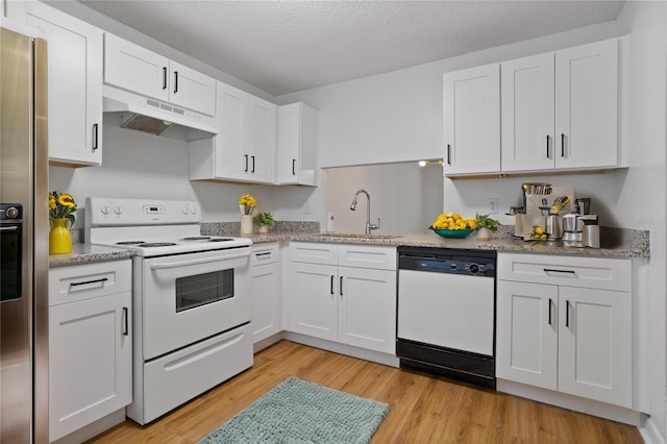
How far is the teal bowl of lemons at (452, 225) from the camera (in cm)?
265.0
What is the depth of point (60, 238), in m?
1.812
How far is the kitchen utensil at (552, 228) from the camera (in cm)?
235.5
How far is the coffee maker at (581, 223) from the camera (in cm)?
220.5
